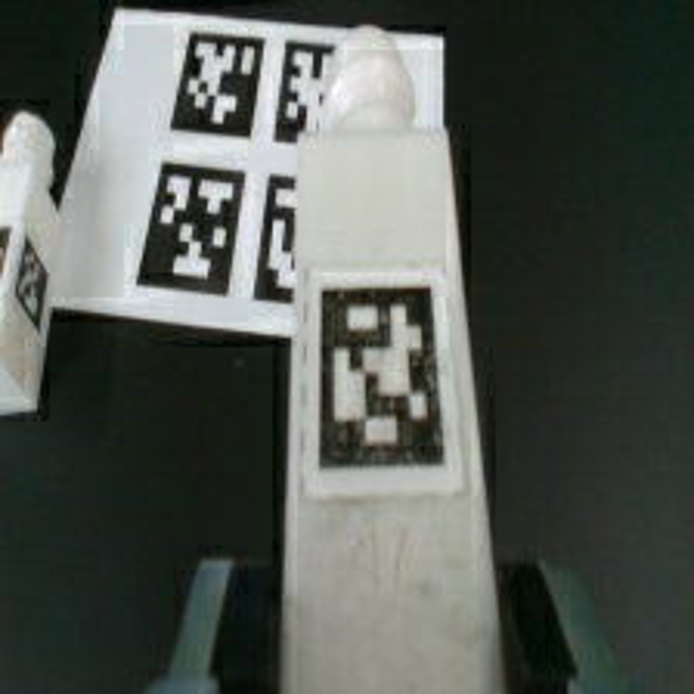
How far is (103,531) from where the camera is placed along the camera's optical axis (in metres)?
0.22

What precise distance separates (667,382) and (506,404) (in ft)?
0.26

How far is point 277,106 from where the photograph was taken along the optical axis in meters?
0.29

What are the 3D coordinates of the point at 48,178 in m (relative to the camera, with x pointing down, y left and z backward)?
(-0.048, 0.158, -0.256)

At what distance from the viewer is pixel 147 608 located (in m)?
0.21

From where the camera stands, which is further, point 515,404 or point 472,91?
point 472,91

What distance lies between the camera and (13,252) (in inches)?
9.05

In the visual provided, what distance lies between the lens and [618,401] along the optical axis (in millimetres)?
232

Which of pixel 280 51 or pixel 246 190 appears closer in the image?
pixel 246 190

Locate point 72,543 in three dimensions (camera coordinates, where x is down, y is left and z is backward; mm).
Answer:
(50, 123, -216)

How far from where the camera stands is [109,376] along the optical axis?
239 mm

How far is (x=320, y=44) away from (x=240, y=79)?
0.05 meters

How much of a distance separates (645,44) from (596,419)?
15.9cm

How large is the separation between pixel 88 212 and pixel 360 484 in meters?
0.25

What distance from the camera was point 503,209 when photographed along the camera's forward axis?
0.873 feet

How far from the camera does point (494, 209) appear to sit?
26.6 cm

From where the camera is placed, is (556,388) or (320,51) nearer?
(556,388)
